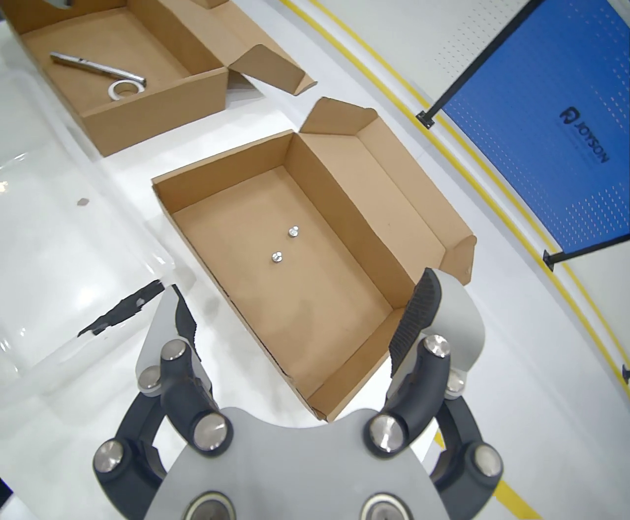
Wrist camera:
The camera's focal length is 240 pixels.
How far apart, point to point, are pixel [159, 325] and pixel [420, 19]? Measure in inches. Round it. Don't use digits.
eighty-nine inches
Could you estimate how far pixel [419, 225] is from the camera? Measure in inches. Round it. Don't use digits.
eighteen inches
how far pixel [452, 266] from pixel [475, 208]
Measure in inches. Round it. Don't use digits.
sixty-seven inches
Pixel [452, 266] closer than 30 inches to the lens? True or false?
true
How far off is pixel [420, 19] from whoever took this picture? Measure in inches. Round it. Don't use digits.
fifty-six inches
Work out how far pixel [87, 52] is from pixel [544, 446]. Measure in inches. Round it. Don't use digits.
ninety-nine inches
If you measured from the camera, how much farther would pixel [475, 208] be than pixel [87, 52]? Measure in inches. Round it. Don't use digits.
fifty-four inches
Camera distance of pixel [159, 325]? Measure in inches. Round it. Don't use digits.
four inches
